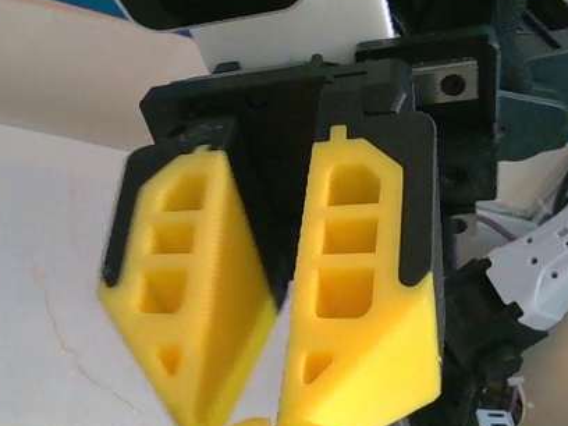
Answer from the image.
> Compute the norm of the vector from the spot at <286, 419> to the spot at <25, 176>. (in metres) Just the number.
0.562
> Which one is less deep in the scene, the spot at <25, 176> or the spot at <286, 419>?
spot at <286, 419>
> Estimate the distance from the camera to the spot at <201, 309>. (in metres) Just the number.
0.107
